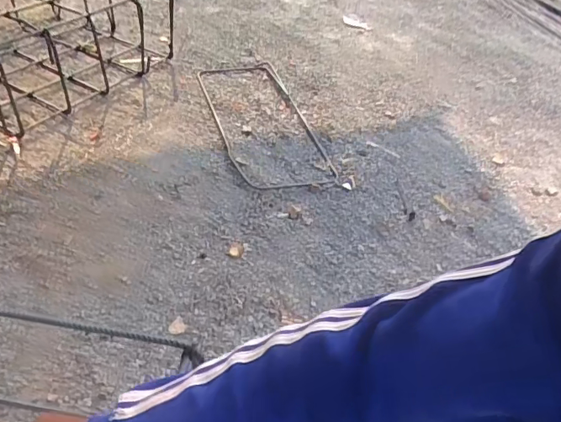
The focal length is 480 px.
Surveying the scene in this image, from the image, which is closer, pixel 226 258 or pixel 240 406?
pixel 240 406

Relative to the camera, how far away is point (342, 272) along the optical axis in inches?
43.65

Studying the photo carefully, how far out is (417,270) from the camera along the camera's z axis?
1150mm

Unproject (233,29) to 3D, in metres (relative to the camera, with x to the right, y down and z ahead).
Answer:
(-0.207, -0.796, 2.099)

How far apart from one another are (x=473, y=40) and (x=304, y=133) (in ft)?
4.480

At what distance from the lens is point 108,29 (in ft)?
5.749

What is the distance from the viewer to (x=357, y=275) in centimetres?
111.0

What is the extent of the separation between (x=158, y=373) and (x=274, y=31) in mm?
1724

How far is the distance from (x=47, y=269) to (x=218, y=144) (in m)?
0.616

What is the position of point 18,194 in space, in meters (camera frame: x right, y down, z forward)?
(-0.640, -0.041, 1.156)

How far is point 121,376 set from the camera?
0.858 meters

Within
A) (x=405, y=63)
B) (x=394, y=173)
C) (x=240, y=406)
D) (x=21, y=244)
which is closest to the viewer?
(x=240, y=406)

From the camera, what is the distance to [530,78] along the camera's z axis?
2.034 meters

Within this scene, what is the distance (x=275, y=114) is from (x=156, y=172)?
517 mm

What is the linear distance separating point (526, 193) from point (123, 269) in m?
1.128

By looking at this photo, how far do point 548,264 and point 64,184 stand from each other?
116.9 cm

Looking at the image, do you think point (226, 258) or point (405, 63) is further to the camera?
point (405, 63)

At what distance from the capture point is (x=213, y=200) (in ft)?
4.073

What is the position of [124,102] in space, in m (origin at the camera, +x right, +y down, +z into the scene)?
(-0.491, -0.342, 1.497)

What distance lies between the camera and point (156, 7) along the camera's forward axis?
74.08 inches

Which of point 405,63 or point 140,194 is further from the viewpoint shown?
point 405,63

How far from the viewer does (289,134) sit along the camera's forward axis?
60.74 inches

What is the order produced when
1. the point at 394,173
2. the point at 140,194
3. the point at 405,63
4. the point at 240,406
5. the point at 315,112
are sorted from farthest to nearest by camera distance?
the point at 405,63, the point at 315,112, the point at 394,173, the point at 140,194, the point at 240,406
